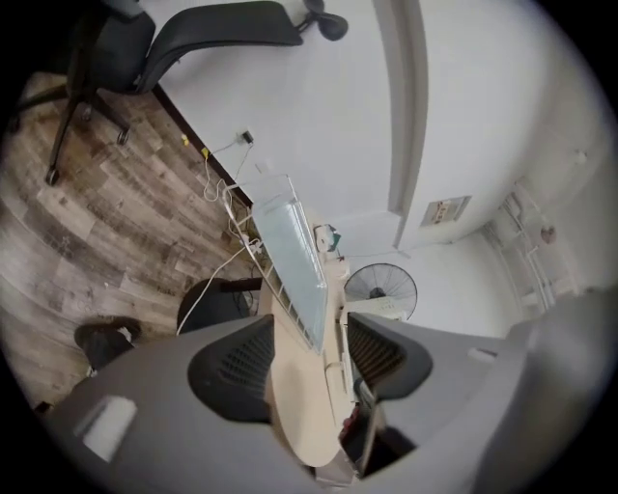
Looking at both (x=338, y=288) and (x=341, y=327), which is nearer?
(x=341, y=327)

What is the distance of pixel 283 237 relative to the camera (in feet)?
0.870

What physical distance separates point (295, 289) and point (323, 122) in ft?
3.103

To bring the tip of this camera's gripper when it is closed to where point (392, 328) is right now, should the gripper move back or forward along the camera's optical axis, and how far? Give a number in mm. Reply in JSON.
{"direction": "back", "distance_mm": 33}

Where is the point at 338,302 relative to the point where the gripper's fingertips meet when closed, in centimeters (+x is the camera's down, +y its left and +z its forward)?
(22.2, -11.9, 56.6)

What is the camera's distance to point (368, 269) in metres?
1.334

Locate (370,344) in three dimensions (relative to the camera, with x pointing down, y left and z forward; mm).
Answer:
(69, -40, 85)

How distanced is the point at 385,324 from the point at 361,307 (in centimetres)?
60.8

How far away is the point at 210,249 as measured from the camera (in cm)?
85.2

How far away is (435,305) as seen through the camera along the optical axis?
135.6 cm

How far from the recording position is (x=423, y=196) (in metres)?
1.017

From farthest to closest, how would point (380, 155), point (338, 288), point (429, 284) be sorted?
point (429, 284) > point (380, 155) > point (338, 288)

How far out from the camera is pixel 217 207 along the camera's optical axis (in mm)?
950

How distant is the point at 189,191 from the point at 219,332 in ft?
3.473

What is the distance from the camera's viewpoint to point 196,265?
28.79 inches

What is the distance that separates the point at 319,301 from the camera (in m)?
0.377

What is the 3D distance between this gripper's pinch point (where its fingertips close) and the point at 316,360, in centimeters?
26.8

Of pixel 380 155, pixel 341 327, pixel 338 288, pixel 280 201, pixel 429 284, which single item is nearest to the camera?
pixel 280 201

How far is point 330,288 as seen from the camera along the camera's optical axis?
0.582 m

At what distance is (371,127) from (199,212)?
123.0 centimetres

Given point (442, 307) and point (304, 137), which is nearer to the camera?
point (304, 137)

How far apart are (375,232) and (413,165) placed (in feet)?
2.632

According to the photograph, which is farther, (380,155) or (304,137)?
(380,155)

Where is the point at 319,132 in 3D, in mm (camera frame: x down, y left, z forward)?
(-707, -42, 771)

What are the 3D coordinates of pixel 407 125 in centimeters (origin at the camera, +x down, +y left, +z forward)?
(-79.1, -62.1, 69.0)

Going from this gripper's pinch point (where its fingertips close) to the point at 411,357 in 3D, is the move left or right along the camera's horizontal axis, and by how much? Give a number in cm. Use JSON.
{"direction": "right", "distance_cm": 3.7}

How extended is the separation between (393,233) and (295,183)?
1205mm
